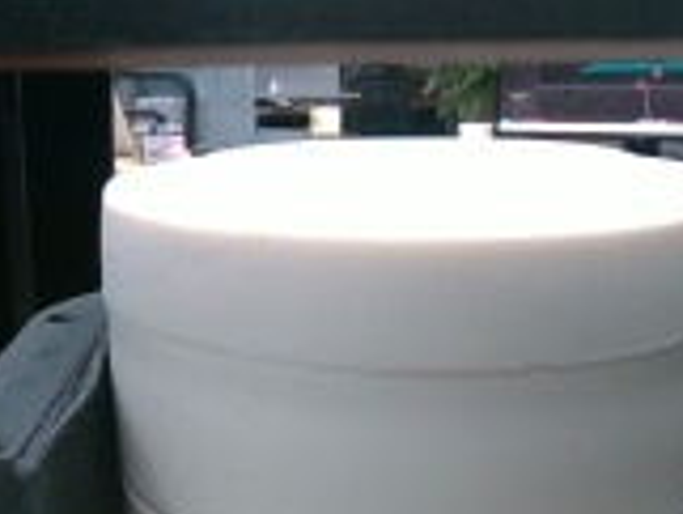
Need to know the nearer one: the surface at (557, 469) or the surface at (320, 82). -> The surface at (557, 469)
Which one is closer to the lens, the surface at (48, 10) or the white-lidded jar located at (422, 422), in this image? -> The white-lidded jar located at (422, 422)
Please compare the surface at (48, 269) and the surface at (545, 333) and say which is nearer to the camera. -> The surface at (545, 333)
